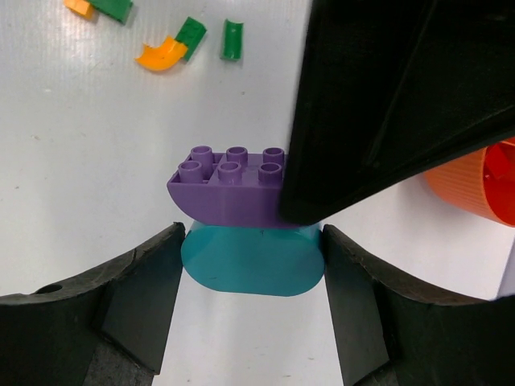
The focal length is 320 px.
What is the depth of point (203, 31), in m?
0.266
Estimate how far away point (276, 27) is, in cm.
28.9
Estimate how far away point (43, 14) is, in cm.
24.1
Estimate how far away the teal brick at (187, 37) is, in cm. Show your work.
Actual size ≈ 1.8 cm
Opposite edges: (179, 33), (198, 44)
Size in pixels = √((198 − 179)² + (44 − 33)²) = 22 px
Depth = focal length × actual size / size in pixels = 320 × 1.8 / 22 = 26.2 cm
